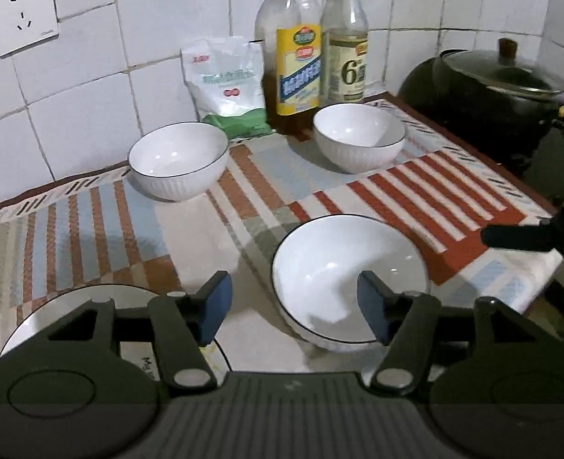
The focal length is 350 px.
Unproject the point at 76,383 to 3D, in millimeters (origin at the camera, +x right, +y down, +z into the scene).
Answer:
(-40, 31, 54)

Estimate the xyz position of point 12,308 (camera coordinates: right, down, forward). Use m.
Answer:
(-0.288, 0.093, 0.280)

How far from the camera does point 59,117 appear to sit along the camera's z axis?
1.240ft

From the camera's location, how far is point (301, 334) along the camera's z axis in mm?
254

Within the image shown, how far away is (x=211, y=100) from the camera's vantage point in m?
0.442

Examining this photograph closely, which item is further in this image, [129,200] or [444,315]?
[129,200]

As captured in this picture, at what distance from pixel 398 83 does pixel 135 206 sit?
1.791 ft

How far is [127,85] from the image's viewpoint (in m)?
0.401

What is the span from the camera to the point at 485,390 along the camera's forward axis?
0.053 m

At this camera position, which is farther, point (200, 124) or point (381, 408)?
point (200, 124)

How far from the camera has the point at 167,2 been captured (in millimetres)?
352

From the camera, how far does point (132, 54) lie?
37.7cm

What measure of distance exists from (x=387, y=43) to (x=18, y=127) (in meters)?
0.626

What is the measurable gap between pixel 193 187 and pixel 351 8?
34.4 cm

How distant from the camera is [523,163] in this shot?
0.537 m

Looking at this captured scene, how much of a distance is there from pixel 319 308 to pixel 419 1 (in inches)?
23.20

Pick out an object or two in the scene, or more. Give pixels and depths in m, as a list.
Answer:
- striped cloth (102, 226): 0.365 m
- single bowl (179, 159): 0.425 m

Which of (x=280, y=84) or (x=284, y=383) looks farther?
(x=280, y=84)
